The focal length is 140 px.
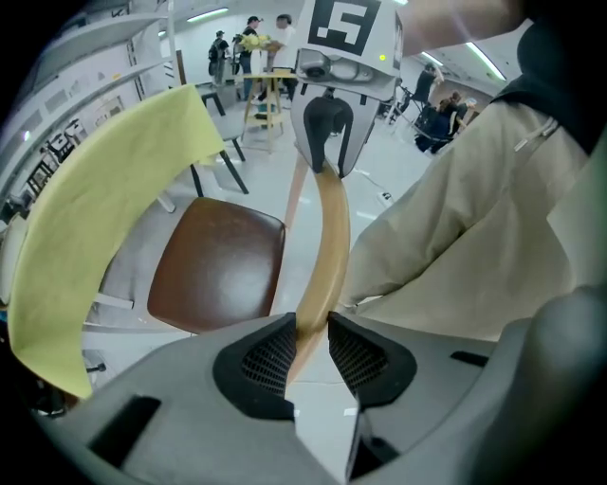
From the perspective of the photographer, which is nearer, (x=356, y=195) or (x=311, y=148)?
(x=311, y=148)

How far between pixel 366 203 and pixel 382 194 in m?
0.265

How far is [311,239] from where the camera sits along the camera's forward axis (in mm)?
1025

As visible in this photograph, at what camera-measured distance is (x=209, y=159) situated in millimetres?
513

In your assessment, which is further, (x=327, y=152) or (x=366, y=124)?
(x=327, y=152)

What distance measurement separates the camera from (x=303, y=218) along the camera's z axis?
42.81 inches

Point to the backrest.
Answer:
(327, 245)

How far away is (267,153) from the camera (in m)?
1.317

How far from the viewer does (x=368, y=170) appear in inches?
60.72

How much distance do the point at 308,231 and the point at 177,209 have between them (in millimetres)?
1138

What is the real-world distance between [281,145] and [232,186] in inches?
30.20

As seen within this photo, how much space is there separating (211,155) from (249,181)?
654 millimetres

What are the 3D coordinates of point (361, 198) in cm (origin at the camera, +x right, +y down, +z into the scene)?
(51.0, -41.7, 129.6)

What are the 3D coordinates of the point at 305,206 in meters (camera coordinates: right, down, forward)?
(-0.021, -0.291, 1.138)

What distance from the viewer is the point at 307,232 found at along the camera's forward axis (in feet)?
3.418

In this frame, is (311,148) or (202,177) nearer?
(311,148)

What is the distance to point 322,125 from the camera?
0.165 metres

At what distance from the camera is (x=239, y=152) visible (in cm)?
112.8
